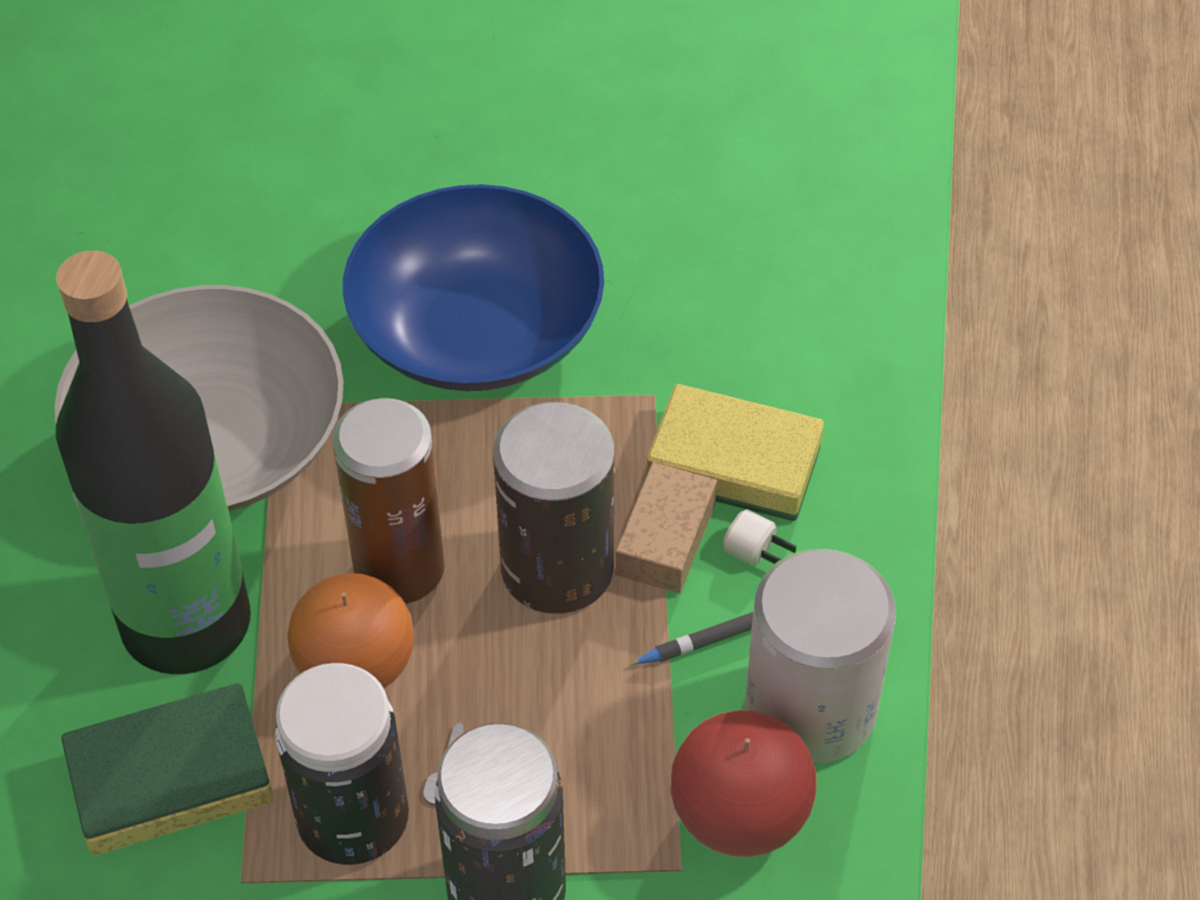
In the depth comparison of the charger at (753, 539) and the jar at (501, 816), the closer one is the jar.
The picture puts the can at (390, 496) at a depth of 1.21 m.
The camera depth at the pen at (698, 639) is 1.28 m.
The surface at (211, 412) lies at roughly 1.38 m from the camera.
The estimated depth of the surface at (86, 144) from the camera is 1.53 m.
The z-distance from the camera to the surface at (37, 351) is 1.42 m.
